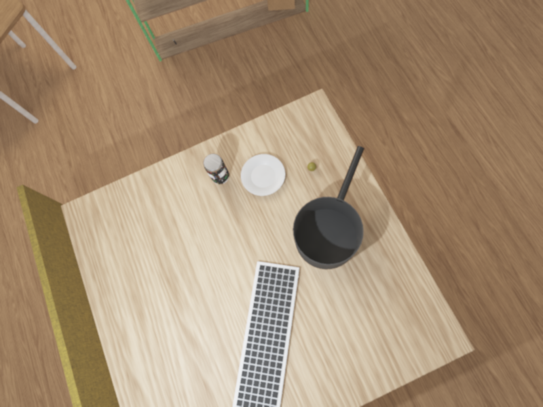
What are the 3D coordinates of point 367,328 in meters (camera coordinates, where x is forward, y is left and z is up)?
(1.138, -0.278, -0.363)

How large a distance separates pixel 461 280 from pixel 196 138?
4.779ft

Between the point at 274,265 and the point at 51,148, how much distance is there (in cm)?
159.6

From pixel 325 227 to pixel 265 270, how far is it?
23.2 centimetres

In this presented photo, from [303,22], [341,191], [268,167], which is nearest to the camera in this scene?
[341,191]

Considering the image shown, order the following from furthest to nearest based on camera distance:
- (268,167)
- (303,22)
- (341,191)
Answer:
(303,22), (268,167), (341,191)

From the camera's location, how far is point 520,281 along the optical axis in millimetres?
1732

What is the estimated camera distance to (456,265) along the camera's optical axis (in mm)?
1775

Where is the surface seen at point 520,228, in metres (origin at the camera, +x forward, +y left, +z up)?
(1.798, -1.139, -0.117)

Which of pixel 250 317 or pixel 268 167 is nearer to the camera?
pixel 250 317

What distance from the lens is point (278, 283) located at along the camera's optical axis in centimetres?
118.0

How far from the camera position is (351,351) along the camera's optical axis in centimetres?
112.4

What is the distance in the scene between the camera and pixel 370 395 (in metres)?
1.087

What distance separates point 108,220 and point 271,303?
0.607m

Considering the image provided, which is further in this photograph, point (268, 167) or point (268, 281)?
point (268, 167)

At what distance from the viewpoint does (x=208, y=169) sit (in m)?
1.193

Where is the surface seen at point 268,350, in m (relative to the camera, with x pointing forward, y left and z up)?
(1.127, 0.009, -0.422)

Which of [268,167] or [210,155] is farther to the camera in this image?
[268,167]

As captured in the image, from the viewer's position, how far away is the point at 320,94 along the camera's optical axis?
137.4 centimetres

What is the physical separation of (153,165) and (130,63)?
3.911 feet

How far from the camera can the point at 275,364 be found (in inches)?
43.99

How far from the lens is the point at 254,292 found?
3.876ft

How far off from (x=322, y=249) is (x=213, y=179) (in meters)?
0.413
